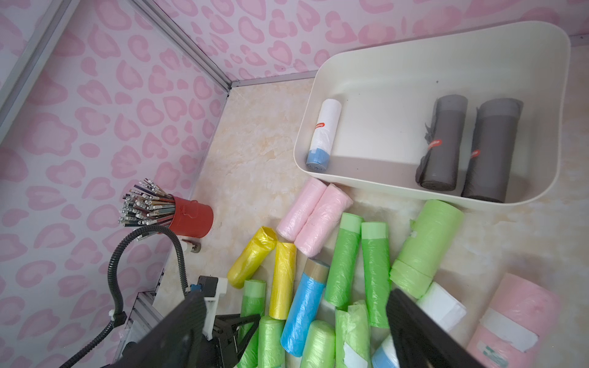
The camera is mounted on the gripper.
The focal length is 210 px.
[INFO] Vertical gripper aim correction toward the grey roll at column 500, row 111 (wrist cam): up
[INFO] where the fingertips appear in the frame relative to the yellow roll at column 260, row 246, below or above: below
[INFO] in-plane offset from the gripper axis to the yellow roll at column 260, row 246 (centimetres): left by 6.8, down by 21.4
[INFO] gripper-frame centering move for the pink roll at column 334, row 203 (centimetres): right by 7.7, down by 11.3
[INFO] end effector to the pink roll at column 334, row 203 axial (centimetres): 26.7
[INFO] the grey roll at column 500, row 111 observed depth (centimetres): 30.4
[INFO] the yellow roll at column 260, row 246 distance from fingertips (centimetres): 35.3
